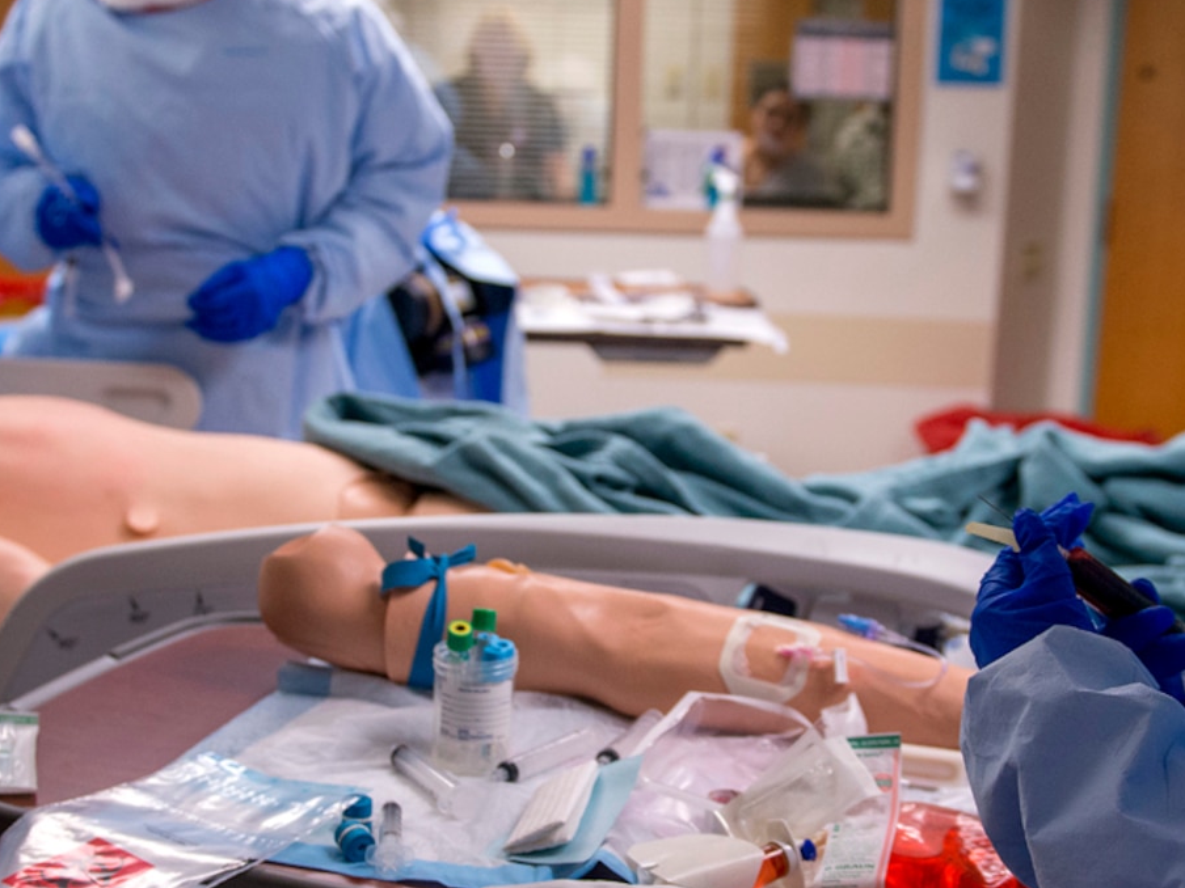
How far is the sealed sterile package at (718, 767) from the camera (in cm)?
138.3
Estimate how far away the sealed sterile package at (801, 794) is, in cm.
125.3
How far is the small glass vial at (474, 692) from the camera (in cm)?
136.3
